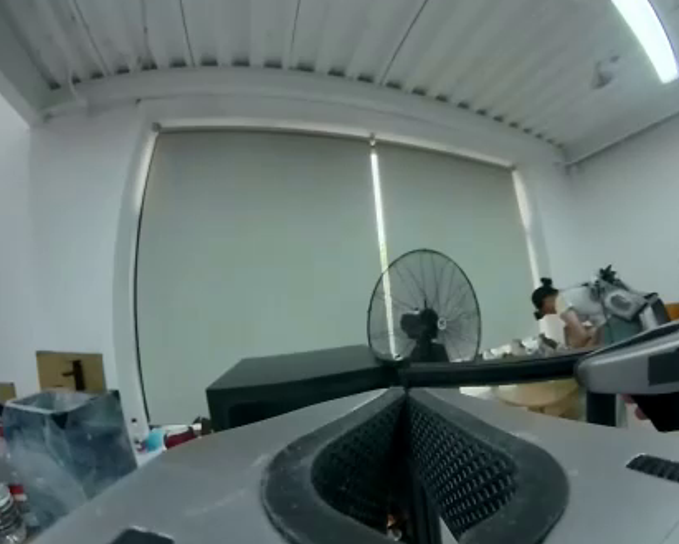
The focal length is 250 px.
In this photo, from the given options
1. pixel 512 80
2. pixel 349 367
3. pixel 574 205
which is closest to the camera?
pixel 349 367

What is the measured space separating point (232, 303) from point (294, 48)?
5.841 feet

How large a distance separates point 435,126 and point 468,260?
1.27 m

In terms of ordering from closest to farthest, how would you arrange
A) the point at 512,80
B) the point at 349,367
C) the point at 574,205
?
the point at 349,367
the point at 512,80
the point at 574,205

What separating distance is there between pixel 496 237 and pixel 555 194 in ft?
3.85

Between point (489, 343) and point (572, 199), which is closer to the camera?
point (489, 343)

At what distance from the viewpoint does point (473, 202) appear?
208.1cm

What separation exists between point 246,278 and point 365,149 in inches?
54.34

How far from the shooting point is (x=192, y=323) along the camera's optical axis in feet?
5.12

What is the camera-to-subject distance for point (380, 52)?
56.23 inches

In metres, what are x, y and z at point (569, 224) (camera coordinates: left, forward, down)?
(-2.676, 2.129, -0.579)

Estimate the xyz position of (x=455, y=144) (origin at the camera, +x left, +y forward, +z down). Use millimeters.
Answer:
(-1037, 1993, -1209)

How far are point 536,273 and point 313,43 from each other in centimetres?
288.4

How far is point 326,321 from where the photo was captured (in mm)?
1713

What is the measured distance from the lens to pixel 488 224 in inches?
81.65

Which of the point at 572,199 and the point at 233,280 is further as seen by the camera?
the point at 572,199

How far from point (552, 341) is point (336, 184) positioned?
2.45m

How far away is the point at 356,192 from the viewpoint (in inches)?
74.48

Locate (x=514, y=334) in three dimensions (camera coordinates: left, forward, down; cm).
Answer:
(-162.5, 193.9, 61.8)

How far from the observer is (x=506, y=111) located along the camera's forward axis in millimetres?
1849

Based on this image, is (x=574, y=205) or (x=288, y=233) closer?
(x=288, y=233)

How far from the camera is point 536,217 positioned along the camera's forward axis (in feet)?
6.80

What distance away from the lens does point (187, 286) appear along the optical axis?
1.59 metres
